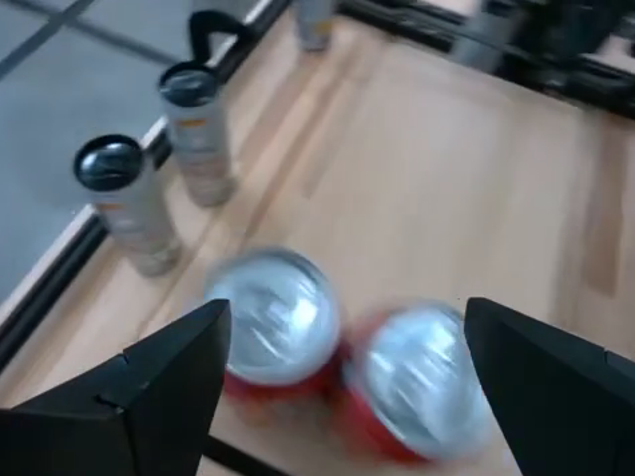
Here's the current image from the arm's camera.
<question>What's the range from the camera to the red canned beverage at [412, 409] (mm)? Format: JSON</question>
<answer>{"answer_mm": 157}</answer>
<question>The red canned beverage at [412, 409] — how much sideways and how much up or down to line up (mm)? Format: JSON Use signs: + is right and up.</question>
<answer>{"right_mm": 26, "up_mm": -55}</answer>
